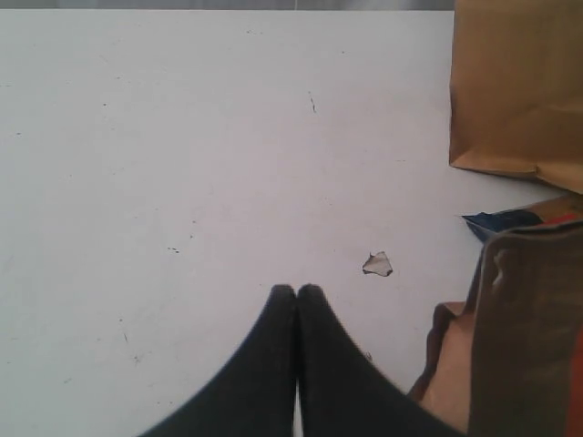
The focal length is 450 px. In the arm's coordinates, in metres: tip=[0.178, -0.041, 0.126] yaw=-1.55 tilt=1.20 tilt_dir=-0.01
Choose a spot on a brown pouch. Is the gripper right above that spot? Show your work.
Brown pouch: pixel (516, 68)
Going straight down, the gripper lands: below the picture
Gap right in the picture ~ 0.168 m
Gap up in the picture ~ 0.246 m
Picture right, in the arm's axes = (cos(yaw), sin(yaw)) = (cos(-1.55), sin(-1.55)) = (0.021, -1.000)
Picture up, in the arm's axes = (-sin(yaw), cos(yaw)) = (1.000, 0.021)
Move = gap right * picture right + gap up * picture up = 0.168 * (0.021, -1.000) + 0.246 * (1.000, 0.021) = (0.250, -0.163) m
Goal = tip + move = (0.178, -0.041) + (0.250, -0.163) = (0.428, -0.204) m
Distance to move = sqrt(0.250**2 + (-0.163)**2) = 0.298 m
Lined up (within 0.02 m)? 0.298 >= 0.02, so no
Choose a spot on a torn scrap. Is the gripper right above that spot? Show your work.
Torn scrap: pixel (377, 264)
Going straight down, the gripper lands: below the picture
Gap right in the picture ~ 0.071 m
Gap up in the picture ~ 0.139 m
Picture right, in the arm's axes = (cos(yaw), sin(yaw)) = (cos(-1.55), sin(-1.55)) = (0.021, -1.000)
Picture up, in the arm's axes = (-sin(yaw), cos(yaw)) = (1.000, 0.021)
Move = gap right * picture right + gap up * picture up = 0.071 * (0.021, -1.000) + 0.139 * (1.000, 0.021) = (0.140, -0.068) m
Goal = tip + move = (0.178, -0.041) + (0.140, -0.068) = (0.318, -0.109) m
Distance to move = sqrt(0.140**2 + (-0.068)**2) = 0.156 m
Lined up (within 0.02 m)? 0.156 >= 0.02, so no
